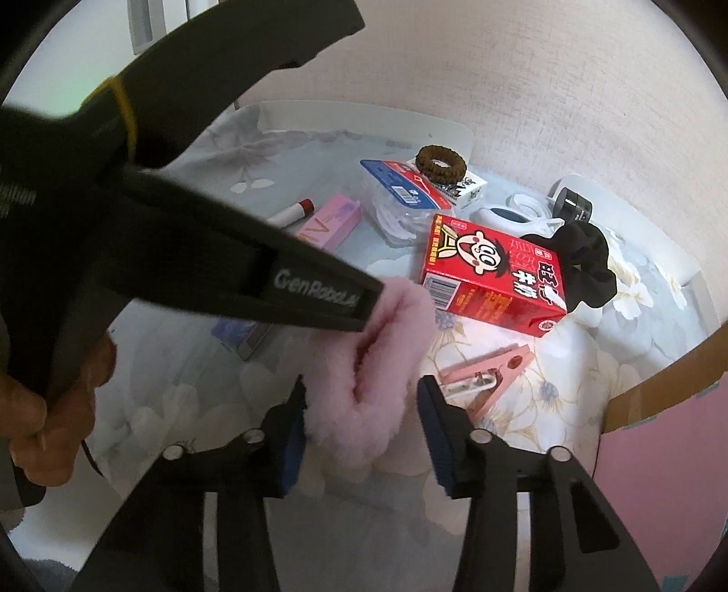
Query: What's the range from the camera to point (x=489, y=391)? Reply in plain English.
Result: Looking through the camera, point (x=489, y=391) is about 0.123 metres away.
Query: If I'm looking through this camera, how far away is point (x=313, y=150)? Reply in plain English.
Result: The z-distance from the camera to point (x=313, y=150) is 0.251 metres.
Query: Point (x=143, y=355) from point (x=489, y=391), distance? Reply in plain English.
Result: Measured in 3D, the distance from point (x=143, y=355) to point (x=489, y=391) is 0.200 metres.
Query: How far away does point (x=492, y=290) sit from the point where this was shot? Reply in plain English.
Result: Looking through the camera, point (x=492, y=290) is about 0.123 metres away.
